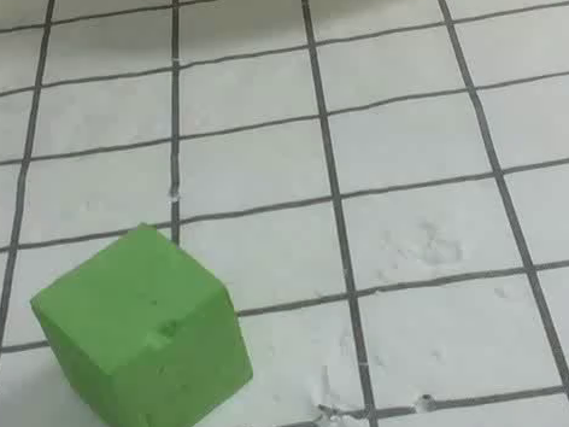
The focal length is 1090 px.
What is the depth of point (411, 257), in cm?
29.6
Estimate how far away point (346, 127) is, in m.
0.34
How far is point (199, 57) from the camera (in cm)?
37.9
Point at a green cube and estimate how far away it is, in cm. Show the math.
Position in the image: (141, 340)
Opposite edges: (94, 255), (203, 418)
Size in the image = √((203 - 94)² + (418 - 255)²) = 196 px
Actual size ≈ 4.7 cm
Distance = focal length × actual size / size in the image = 1090 × 4.7 / 196 = 26.1 cm
